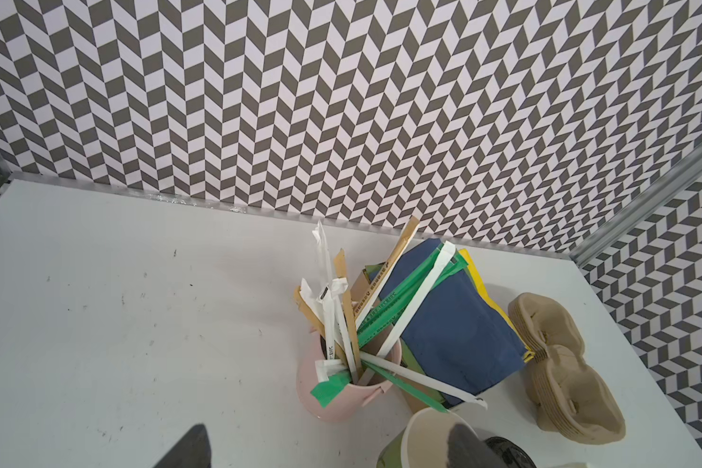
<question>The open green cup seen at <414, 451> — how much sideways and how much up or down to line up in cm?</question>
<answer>right 10.1 cm and down 23.0 cm</answer>
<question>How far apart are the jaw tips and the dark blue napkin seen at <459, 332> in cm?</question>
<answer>around 39.2 cm</answer>
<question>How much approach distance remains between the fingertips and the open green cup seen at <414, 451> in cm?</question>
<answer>around 14.5 cm</answer>
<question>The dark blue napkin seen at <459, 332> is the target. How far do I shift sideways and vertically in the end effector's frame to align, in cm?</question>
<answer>right 19.4 cm and down 19.6 cm</answer>
